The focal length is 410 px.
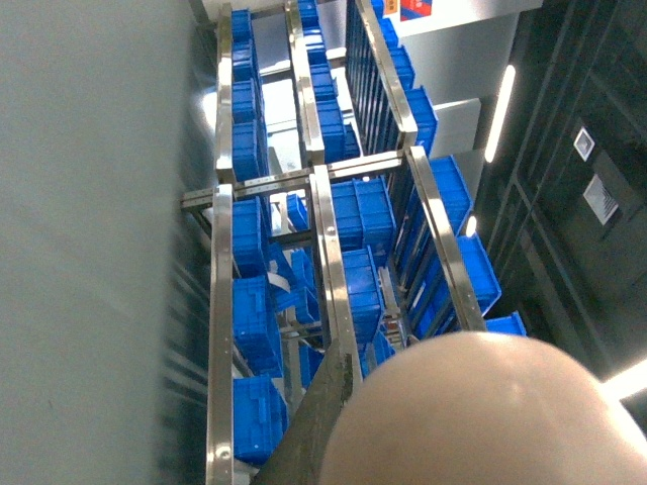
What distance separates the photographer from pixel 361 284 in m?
2.003

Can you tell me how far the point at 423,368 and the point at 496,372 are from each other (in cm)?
1.4

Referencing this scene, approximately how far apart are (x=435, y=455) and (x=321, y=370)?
0.138 feet

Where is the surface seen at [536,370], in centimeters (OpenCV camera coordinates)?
(3.9, 2.2, 7.7)

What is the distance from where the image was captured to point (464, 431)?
0.070 meters

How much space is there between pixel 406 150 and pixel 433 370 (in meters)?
2.507

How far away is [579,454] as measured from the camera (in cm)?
6.4

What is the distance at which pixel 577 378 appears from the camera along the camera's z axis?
77mm

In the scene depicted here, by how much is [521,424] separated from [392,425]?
0.022m

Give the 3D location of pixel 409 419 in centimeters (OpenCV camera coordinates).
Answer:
(1.4, 3.1, 7.5)

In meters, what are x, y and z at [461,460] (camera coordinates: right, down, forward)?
(0.021, 0.034, 0.067)

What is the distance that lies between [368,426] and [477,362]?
0.025 m

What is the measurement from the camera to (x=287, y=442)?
9.0 cm

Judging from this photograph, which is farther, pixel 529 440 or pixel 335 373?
pixel 335 373

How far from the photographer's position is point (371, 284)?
1978 millimetres

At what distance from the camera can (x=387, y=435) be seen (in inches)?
2.94

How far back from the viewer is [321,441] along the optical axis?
0.284 ft

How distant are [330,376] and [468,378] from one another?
0.120 feet

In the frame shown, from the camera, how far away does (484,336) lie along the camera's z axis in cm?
8.8
